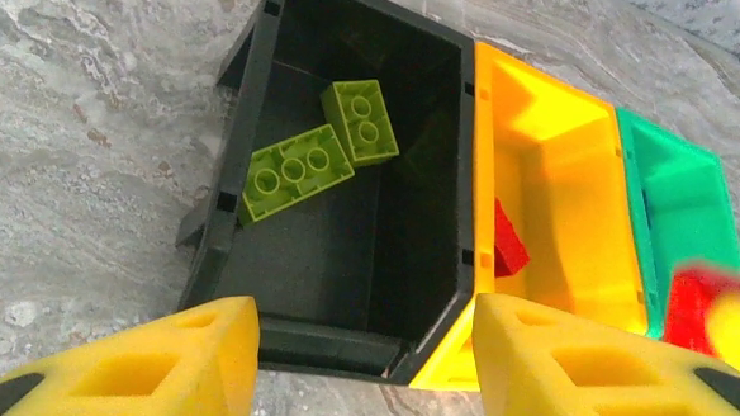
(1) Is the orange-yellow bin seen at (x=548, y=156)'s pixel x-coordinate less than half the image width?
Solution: no
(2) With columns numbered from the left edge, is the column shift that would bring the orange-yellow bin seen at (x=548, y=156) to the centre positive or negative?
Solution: negative
